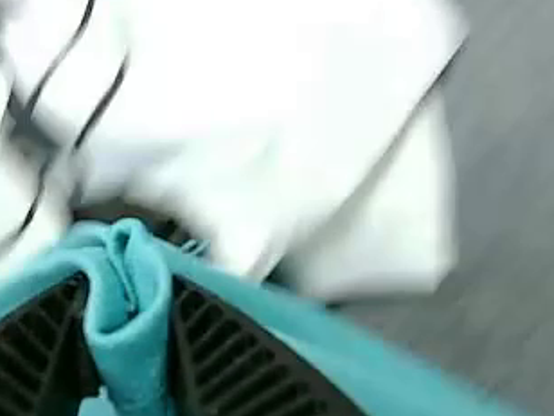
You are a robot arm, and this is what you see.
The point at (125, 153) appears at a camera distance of 31.5 centimeters.
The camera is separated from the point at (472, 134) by 35.6 centimeters.
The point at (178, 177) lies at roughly 31.8 centimeters from the camera.
